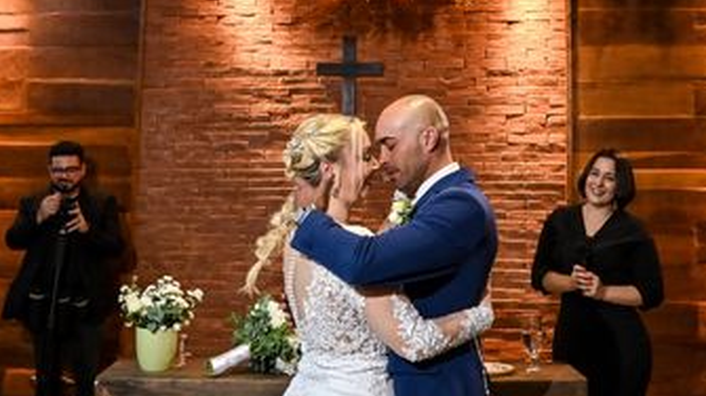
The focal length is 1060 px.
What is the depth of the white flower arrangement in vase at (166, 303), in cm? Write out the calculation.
Edge pixels: (118, 302), (203, 297)
Physical size ≈ 30.8 cm
Size in the image = √((203 - 118)² + (302 - 297)²) = 85 px
Depth = focal length × physical size / size in the image = 1060 × 30.8 / 85 = 384.1 cm
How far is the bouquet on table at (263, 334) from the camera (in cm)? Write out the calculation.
Edge pixels: (265, 294), (265, 371)
Physical size ≈ 27.1 cm
Size in the image = 371 - 294 = 77 px
Depth = focal length × physical size / size in the image = 1060 × 27.1 / 77 = 373.1 cm
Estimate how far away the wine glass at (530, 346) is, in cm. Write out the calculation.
Edge pixels: (529, 314), (534, 370)
Physical size ≈ 19.6 cm
Size in the image = √((534 - 529)² + (370 - 314)²) = 56 px
Depth = focal length × physical size / size in the image = 1060 × 19.6 / 56 = 371.0 cm
